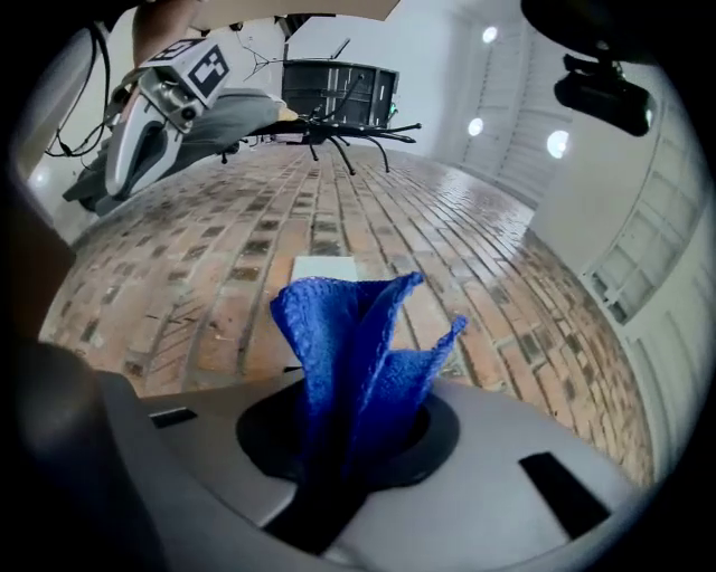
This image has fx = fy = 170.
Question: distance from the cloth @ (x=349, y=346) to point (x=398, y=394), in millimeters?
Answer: 33

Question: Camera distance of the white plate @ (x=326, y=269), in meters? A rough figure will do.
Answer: 0.23

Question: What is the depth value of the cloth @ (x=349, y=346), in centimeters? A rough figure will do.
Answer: 8

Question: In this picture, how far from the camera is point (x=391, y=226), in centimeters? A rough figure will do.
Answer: 37

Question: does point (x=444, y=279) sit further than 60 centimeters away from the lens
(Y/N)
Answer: N

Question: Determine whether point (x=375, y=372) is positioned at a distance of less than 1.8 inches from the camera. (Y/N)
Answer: N

